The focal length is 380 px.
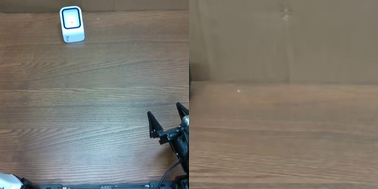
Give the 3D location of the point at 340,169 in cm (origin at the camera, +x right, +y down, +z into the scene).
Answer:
(6.1, 8.2, 42.8)

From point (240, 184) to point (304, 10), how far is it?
0.309 metres

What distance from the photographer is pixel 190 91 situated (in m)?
0.659

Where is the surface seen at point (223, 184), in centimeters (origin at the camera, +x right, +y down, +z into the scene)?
(-6.6, 9.9, 41.4)

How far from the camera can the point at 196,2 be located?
64.3cm

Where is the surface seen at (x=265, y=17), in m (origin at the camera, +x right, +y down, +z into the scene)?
(-0.031, -0.125, 0.624)

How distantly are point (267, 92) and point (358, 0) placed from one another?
0.197 m

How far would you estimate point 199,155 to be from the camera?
47.0 cm

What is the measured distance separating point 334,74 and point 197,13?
0.254 m

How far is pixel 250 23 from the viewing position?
634 millimetres

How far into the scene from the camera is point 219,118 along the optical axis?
1.827ft

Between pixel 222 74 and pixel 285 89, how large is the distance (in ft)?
0.421

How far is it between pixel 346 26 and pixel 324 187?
0.286 meters

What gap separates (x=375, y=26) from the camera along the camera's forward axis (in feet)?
1.938

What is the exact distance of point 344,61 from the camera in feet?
2.051

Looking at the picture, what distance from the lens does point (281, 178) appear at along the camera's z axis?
1.371 feet

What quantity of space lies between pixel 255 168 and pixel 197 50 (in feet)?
1.039

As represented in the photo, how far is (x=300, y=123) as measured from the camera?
0.529 meters
